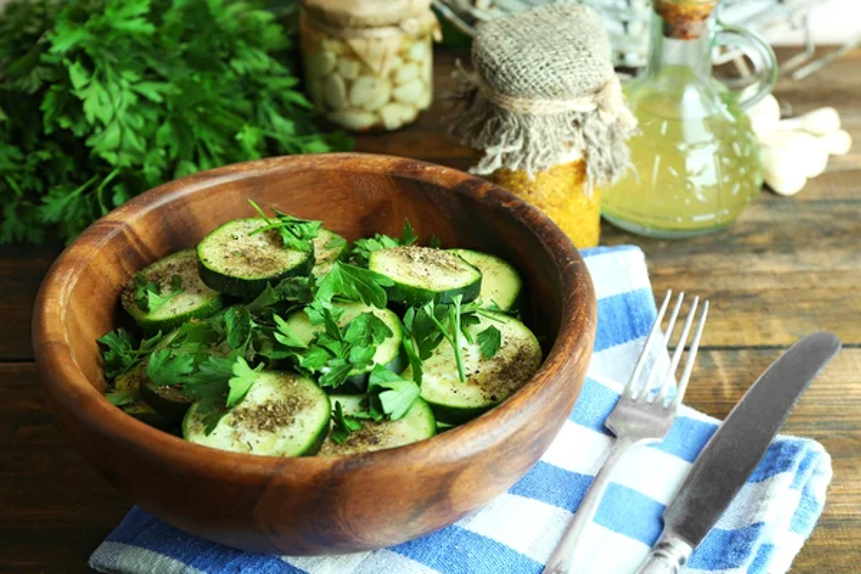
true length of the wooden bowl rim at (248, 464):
23 centimetres
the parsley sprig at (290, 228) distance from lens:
73 centimetres
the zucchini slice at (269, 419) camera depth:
63 centimetres
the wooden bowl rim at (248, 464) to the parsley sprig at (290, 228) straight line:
17 centimetres
